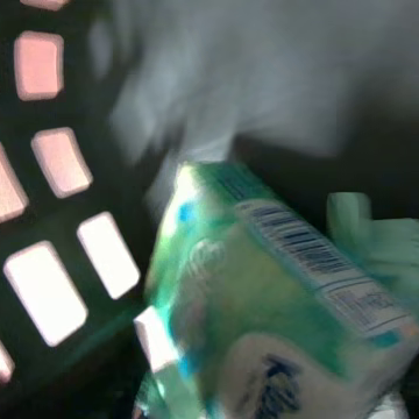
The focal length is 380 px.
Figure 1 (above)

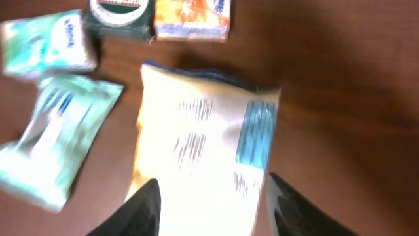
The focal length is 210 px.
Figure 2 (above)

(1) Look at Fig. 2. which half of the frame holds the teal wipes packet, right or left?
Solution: left
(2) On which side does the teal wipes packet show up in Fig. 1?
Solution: right
